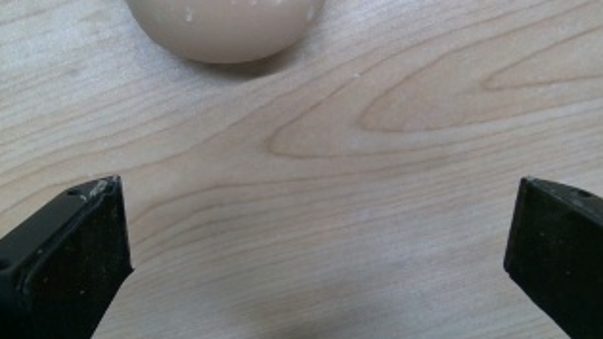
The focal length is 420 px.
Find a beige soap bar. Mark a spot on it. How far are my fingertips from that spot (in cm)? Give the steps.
Where the fingertips would meet: pixel (309, 215), depth ~ 11.4 cm
Beige soap bar: pixel (224, 10), depth ~ 9.6 cm
Forward = object depth - fingertip depth = 9.6 - 11.4 = -1.8 cm
Right of the fingertips ~ -2.1 cm
Down from the fingertips ~ -4.9 cm
Total distance = sqrt(forward**2 + right**2 + down**2) = sqrt((-1.8)**2 + (-2.1)**2 + (-4.9)**2) = 5.6 cm
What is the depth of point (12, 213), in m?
0.13
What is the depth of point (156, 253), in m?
0.13
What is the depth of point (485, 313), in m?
0.14
